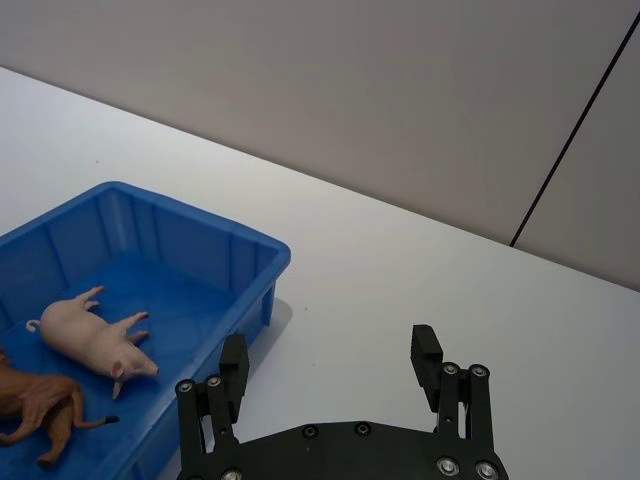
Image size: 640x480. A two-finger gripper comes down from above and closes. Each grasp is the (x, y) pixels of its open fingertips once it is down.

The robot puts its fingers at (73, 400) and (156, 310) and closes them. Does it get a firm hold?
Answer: No

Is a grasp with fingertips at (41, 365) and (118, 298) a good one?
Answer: Yes

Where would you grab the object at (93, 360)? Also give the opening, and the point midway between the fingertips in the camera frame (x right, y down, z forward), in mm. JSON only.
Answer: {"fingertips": [[34, 372], [127, 295]], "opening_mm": 82, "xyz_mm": [-173, 67, 291]}

